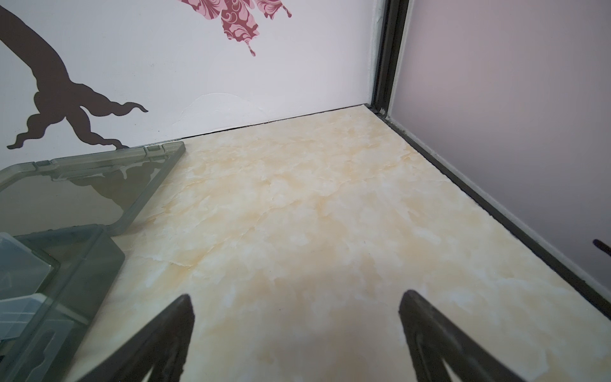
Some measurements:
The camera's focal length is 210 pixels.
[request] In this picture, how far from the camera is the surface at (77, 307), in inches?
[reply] Looks like 6.6 inches.
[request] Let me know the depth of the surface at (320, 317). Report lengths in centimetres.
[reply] 17.7 centimetres or so.
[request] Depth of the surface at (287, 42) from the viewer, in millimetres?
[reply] 410 millimetres from the camera.
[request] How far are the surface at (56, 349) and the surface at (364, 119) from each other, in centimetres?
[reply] Around 47.6 centimetres.
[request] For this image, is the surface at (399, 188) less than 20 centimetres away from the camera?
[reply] no
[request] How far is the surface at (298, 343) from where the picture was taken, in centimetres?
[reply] I'd estimate 16.5 centimetres.
